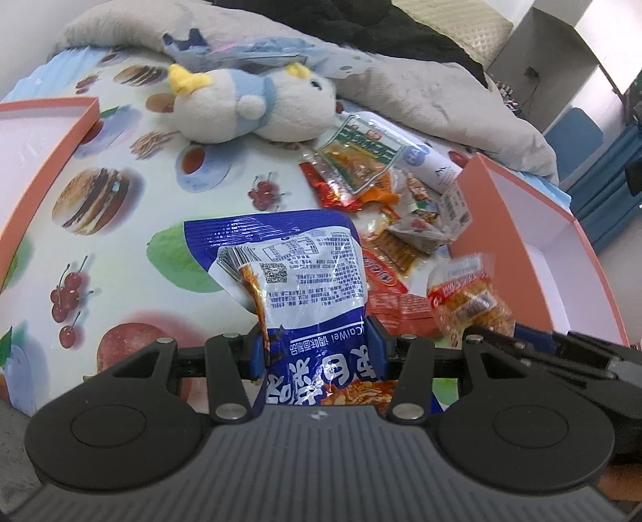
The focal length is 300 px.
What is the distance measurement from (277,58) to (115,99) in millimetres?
266

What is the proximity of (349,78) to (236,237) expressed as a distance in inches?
20.22

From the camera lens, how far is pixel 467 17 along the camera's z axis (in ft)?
4.231

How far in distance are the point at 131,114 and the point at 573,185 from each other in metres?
2.866

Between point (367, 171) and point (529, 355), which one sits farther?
point (367, 171)

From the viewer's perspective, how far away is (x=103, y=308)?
0.202 m

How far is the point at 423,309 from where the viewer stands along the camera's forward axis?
11.94 inches

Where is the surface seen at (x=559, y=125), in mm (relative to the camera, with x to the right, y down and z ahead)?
(1576, -840, 1373)

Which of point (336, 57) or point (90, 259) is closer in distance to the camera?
point (90, 259)

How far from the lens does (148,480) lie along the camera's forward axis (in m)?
0.035

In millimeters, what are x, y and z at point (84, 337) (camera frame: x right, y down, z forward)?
(-192, 69, 182)

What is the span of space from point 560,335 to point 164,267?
1.076 feet

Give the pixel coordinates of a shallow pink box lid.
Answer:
[56, 156]

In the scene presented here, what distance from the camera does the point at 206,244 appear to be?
5.39 inches

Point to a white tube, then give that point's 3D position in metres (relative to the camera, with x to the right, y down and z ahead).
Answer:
[429, 160], at (0.176, -0.147, 0.446)

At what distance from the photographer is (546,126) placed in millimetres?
1481

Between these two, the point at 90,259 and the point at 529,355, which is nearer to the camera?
the point at 529,355

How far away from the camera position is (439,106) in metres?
0.590

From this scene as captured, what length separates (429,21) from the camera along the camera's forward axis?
1359 mm
